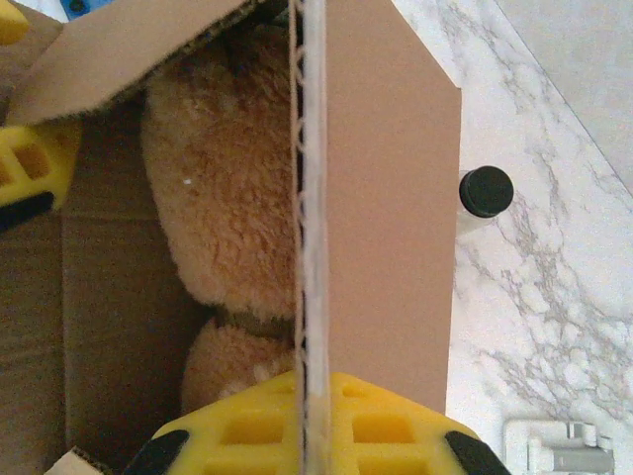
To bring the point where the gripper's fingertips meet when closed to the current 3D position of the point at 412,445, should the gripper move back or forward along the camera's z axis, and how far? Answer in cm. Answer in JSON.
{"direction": "back", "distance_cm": 3.3}

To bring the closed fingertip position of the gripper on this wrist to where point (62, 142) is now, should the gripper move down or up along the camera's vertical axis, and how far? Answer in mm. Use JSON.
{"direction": "up", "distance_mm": 69}

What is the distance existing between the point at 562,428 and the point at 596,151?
32.4cm

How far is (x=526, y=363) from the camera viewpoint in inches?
16.39

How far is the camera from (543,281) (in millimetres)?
434

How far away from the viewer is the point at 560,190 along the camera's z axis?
454 millimetres

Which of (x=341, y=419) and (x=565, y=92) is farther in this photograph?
(x=565, y=92)

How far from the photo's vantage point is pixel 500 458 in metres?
0.397

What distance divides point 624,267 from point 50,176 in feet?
1.827

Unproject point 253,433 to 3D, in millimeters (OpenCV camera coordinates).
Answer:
(-12, 36, 72)

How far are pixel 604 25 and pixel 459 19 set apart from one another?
0.492 feet

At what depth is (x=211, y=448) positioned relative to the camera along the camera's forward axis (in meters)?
0.059

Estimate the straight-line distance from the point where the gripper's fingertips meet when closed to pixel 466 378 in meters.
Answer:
0.364

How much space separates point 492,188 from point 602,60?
0.779ft

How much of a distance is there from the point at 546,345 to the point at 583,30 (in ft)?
1.125

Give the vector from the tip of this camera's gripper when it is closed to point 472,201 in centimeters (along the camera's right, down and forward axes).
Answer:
(12.9, -6.9, 22.8)

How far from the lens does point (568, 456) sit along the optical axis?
0.383m

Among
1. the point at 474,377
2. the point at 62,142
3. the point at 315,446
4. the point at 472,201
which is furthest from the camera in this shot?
the point at 474,377

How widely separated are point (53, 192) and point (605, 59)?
20.36 inches

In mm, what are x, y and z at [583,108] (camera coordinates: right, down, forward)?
(318, -158, 460)

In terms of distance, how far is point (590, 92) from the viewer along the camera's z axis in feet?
1.449

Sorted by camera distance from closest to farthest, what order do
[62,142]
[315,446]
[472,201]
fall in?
[315,446], [62,142], [472,201]

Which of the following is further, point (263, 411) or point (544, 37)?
point (544, 37)

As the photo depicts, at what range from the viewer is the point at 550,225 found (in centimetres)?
44.6

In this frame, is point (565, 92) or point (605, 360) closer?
point (605, 360)

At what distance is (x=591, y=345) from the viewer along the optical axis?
0.431 m

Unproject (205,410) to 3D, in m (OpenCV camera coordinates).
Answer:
(-0.020, 0.031, 0.071)
